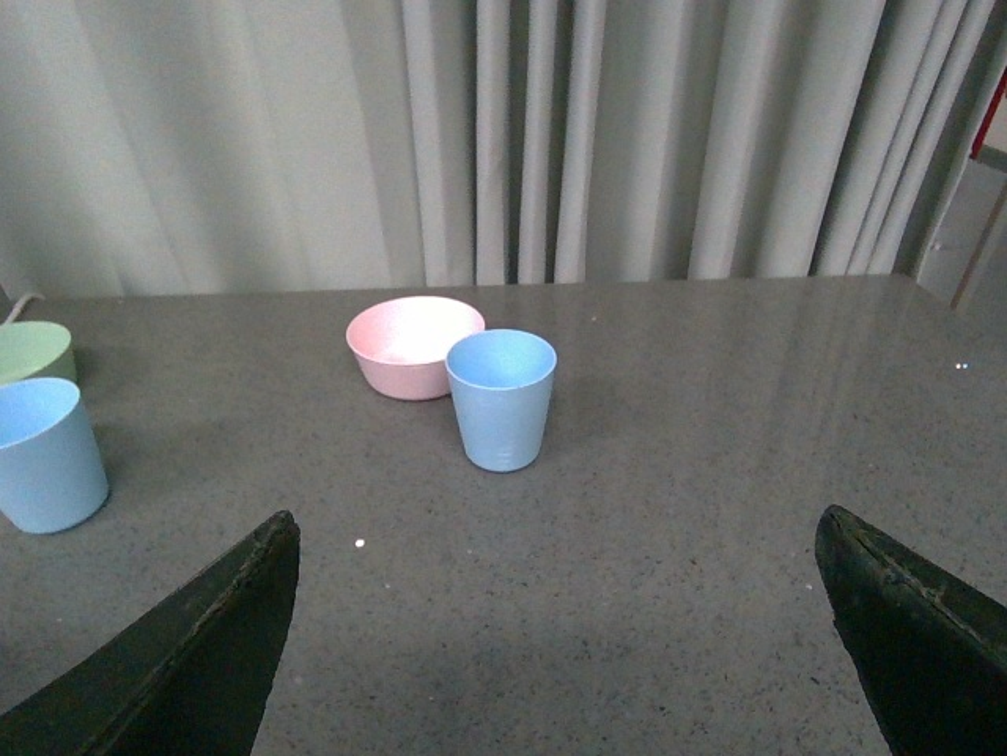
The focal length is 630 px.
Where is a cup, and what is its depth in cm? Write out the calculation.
Location: (501, 369)
Edges: (483, 468), (506, 329)
Size in the image = sqrt((506 - 483)**2 + (468 - 329)**2) = 141 px
Real size ~ 10.1 cm
Distance from the camera = focal length * real size / size in the image = 630 * 10.1 / 141 = 45.1 cm
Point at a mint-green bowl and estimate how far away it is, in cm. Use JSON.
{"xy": [36, 350], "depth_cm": 54.8}
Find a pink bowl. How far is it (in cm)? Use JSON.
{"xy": [400, 339], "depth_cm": 58.3}
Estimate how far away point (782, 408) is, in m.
0.51
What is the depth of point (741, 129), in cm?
62.3
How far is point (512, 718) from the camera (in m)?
0.30
